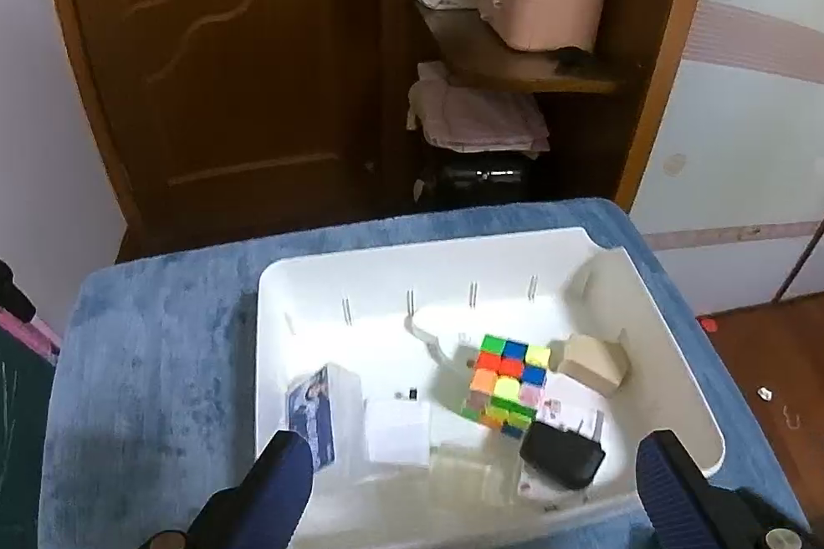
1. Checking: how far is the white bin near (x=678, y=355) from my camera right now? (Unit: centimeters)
Looks like 36.9 centimeters.
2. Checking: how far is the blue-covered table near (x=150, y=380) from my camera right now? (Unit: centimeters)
Looks like 40.4 centimeters.
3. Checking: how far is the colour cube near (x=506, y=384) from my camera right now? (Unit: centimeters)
Looks like 37.6 centimeters.
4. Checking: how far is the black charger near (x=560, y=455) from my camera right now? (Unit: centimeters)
Looks like 34.8 centimeters.
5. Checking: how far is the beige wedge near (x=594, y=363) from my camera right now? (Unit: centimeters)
Looks like 43.1 centimeters.
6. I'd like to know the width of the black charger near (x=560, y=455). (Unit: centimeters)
Just about 4.1 centimeters.
